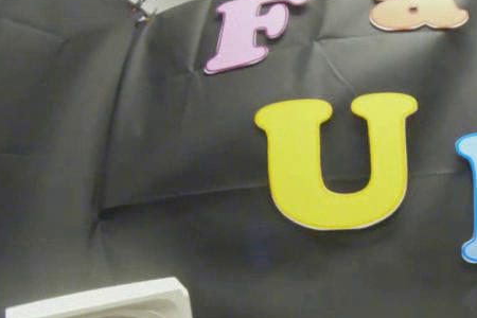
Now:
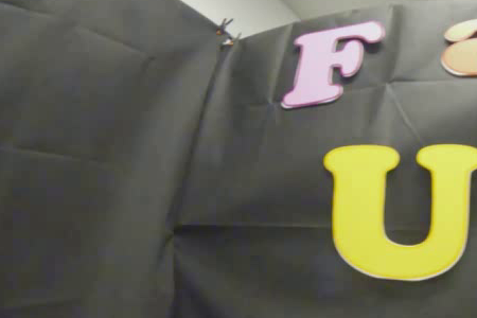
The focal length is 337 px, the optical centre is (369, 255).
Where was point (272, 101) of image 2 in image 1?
[194, 68]
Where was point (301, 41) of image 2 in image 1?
[223, 9]
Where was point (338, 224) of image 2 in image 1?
[275, 179]
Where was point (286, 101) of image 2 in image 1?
[209, 67]
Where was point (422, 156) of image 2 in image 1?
[356, 105]
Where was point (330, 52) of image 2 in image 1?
[254, 16]
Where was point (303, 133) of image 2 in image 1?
[230, 95]
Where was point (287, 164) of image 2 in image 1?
[215, 128]
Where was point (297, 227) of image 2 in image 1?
[231, 190]
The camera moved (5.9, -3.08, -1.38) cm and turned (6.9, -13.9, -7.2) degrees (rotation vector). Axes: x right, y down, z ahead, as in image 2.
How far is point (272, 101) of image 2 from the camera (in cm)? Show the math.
In image 1: (194, 68)
Lens distortion: too large to triangulate
Depth ≈ 87.9 cm
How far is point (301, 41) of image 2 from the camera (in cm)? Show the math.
In image 1: (223, 9)
Lens distortion: too large to triangulate
Depth ≈ 85.6 cm
